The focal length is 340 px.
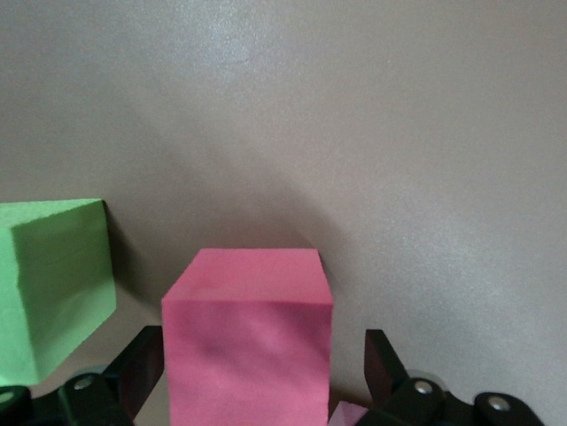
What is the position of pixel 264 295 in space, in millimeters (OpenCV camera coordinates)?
(-8, 28, 122)

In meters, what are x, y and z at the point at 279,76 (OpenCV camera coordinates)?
(-0.003, -0.065, 0.159)

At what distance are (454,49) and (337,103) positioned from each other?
0.058 meters

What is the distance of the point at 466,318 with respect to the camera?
184 mm

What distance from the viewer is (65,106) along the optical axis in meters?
0.163

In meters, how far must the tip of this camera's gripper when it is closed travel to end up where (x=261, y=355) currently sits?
0.046

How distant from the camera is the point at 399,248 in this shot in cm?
17.6

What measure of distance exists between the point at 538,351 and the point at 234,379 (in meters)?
0.171

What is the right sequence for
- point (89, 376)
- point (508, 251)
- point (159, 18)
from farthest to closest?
point (508, 251)
point (159, 18)
point (89, 376)

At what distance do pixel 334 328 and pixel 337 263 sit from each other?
0.122ft

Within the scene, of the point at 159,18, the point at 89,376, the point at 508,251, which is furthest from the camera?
the point at 508,251

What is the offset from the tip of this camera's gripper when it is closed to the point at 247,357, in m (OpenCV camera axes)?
(-0.003, -0.013, -0.044)

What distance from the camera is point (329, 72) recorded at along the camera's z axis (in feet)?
0.522

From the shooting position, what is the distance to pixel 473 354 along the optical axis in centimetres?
18.8

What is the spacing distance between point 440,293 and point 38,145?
217mm

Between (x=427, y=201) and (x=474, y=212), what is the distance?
25mm

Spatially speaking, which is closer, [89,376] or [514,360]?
[89,376]

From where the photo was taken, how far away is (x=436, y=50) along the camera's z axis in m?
0.157

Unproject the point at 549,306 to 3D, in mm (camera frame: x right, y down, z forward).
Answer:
(141, 48, 182)

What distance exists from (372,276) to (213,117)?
4.43 inches

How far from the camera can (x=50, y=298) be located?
0.131 metres

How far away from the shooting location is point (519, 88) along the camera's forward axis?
6.29 inches

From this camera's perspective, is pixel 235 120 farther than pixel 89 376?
Yes

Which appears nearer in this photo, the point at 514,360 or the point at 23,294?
the point at 23,294

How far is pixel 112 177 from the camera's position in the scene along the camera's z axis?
170mm

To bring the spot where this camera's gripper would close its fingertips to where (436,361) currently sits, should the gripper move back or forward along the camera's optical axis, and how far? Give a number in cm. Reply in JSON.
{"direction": "forward", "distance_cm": 2.5}

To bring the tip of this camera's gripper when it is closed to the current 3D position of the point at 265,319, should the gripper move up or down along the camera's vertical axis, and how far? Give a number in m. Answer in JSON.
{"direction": "up", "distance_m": 0.027}
